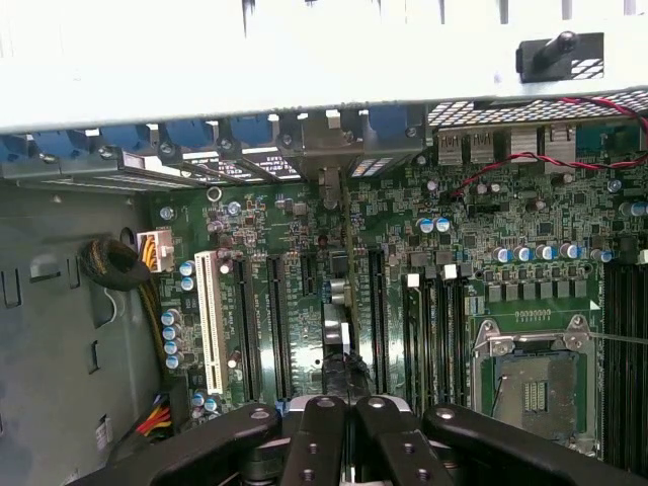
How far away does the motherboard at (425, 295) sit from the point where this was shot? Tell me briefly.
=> In camera coordinates, the motherboard at (425, 295) has a depth of 24.2 centimeters.
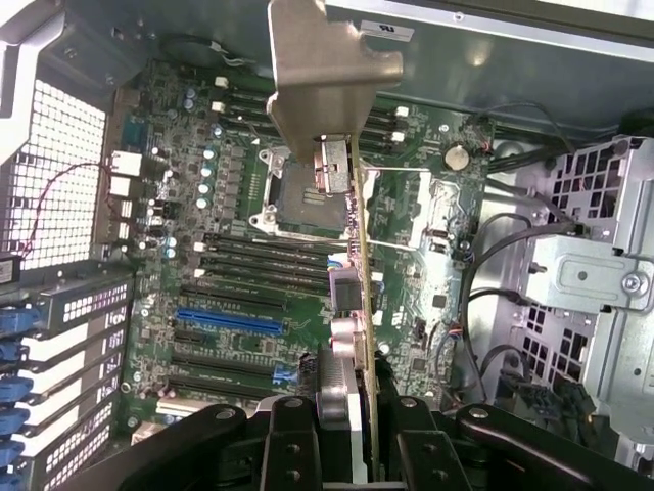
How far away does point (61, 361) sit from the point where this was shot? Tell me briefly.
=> In camera coordinates, point (61, 361) has a depth of 26.0 centimeters.
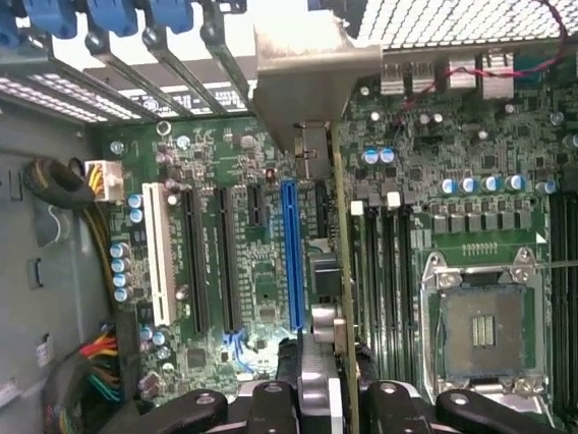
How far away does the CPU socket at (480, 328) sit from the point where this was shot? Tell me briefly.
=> In camera coordinates, the CPU socket at (480, 328) has a depth of 24.3 centimeters.
